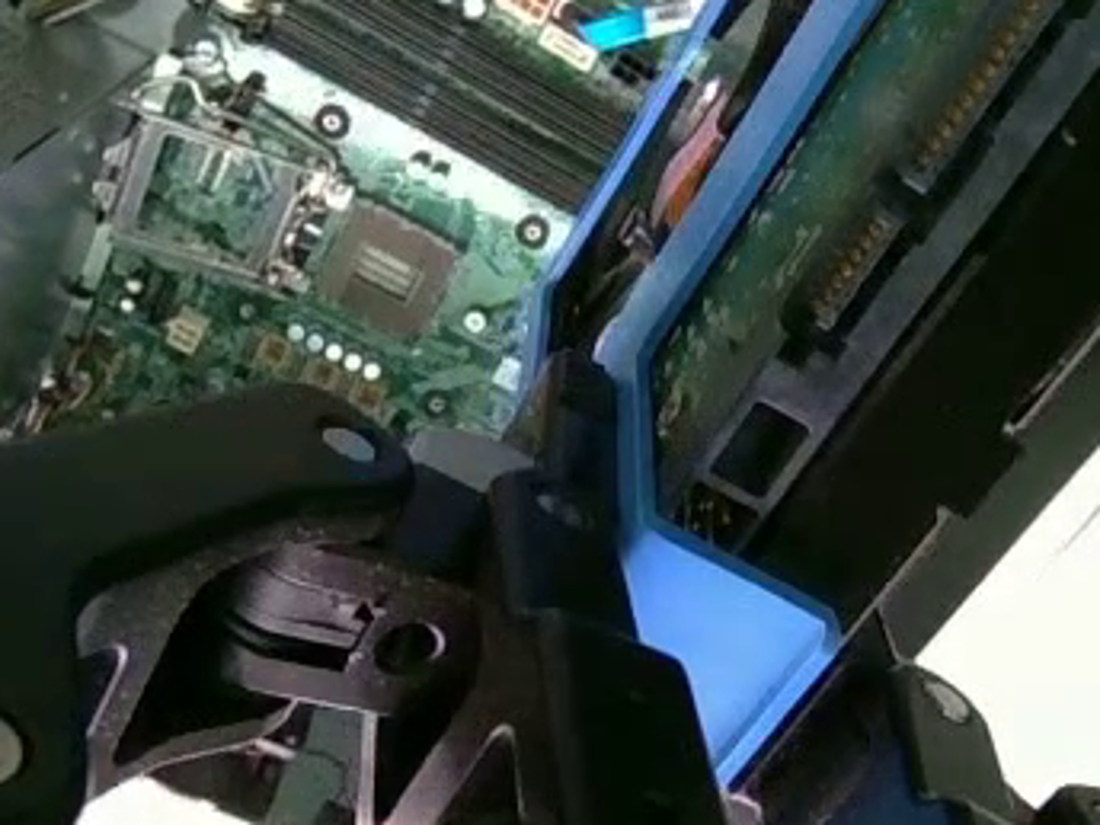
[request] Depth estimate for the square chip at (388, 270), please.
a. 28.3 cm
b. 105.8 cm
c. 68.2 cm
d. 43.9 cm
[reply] d. 43.9 cm
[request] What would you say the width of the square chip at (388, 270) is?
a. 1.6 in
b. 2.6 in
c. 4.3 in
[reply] a. 1.6 in
